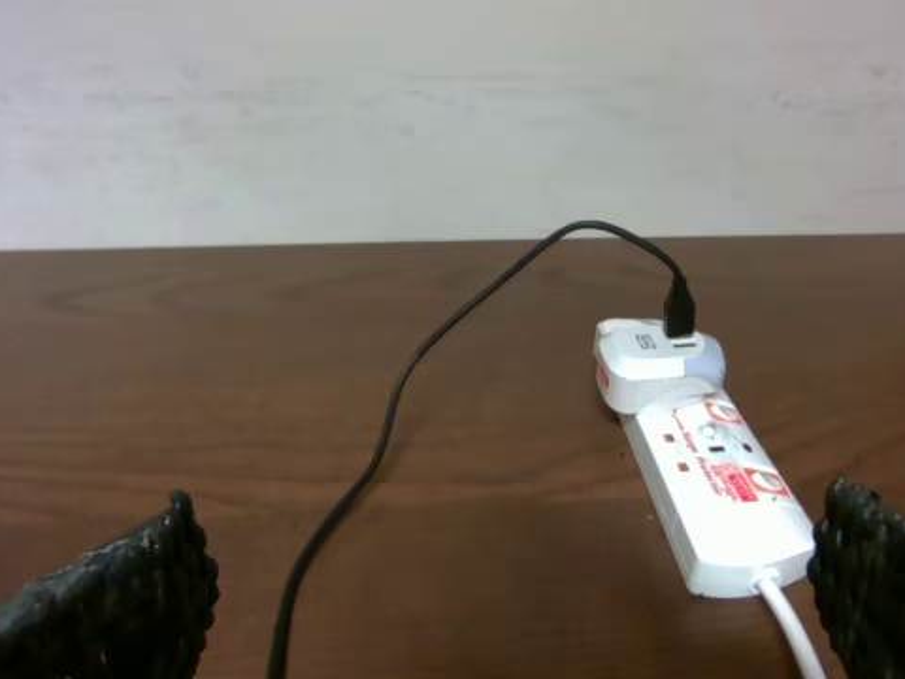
Suppose the image is mirrored top-to-bottom; is the socket seen at <719, 485> then positioned lower in it than the white adapter seen at <651, 355>?
Answer: no
If the white adapter seen at <651, 355> slid straight away from the gripper, which way would it move across this image, right or left?
Answer: right
